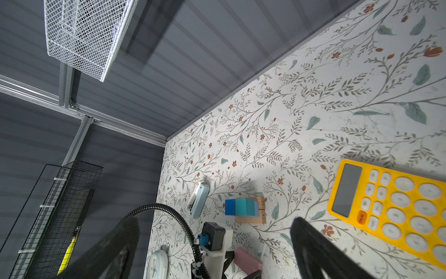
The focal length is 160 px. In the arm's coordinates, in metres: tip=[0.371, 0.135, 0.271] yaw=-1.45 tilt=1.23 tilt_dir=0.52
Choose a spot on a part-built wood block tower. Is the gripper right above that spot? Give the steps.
Part-built wood block tower: pixel (243, 207)
Where the gripper would land: (336, 236)
Gap right in the picture ≈ -0.128 m
Gap up in the picture ≈ 0.050 m
Picture right, in the arm's axes = (cos(yaw), sin(yaw)) = (cos(-1.45), sin(-1.45)) = (0.121, -0.993)
Picture up, in the arm's axes = (-sin(yaw), cos(yaw)) = (0.993, 0.121)
Move = gap right * picture right + gap up * picture up = -0.128 * (0.121, -0.993) + 0.050 * (0.993, 0.121) = (0.034, 0.133) m
Goal = tip + move = (0.371, 0.135) + (0.034, 0.133) = (0.405, 0.268) m
Distance to move = sqrt(0.034^2 + 0.133^2) = 0.137 m
Lined up (within 0.02 m)? 0.137 >= 0.02, so no
